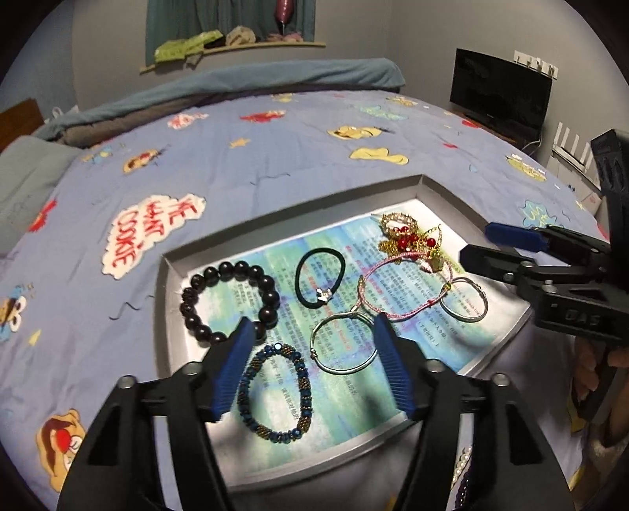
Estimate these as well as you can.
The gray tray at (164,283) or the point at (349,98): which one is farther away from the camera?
The point at (349,98).
